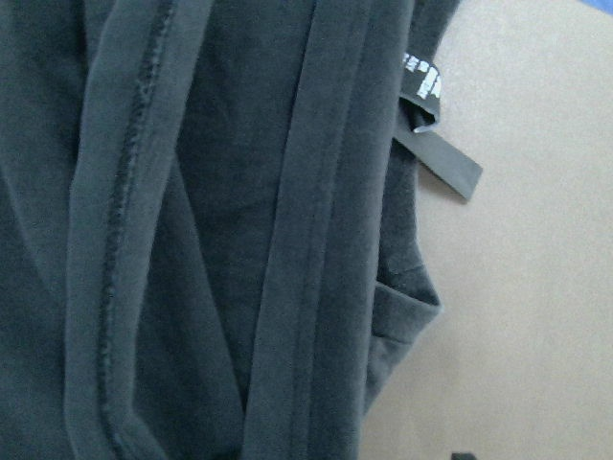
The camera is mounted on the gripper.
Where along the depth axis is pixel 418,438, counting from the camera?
approx. 15.8 centimeters

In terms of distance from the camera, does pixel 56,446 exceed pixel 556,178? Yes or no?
no

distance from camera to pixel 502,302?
approx. 17.0 centimeters

